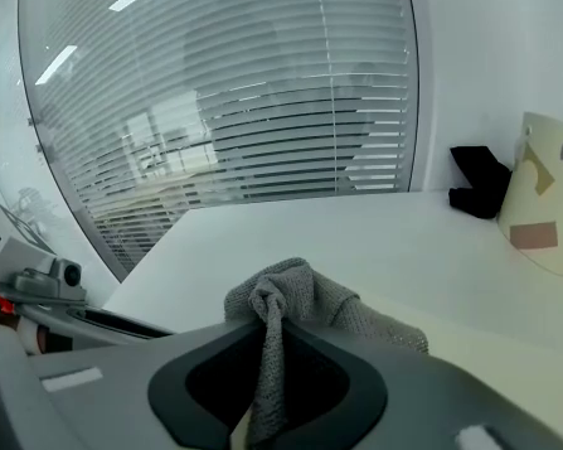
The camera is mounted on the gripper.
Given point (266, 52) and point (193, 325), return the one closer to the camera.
point (193, 325)
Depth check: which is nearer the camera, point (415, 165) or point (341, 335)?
point (341, 335)
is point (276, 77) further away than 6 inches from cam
yep
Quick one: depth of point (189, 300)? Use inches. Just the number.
8.2
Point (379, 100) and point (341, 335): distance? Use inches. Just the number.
15.6
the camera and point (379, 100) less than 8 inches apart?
nope
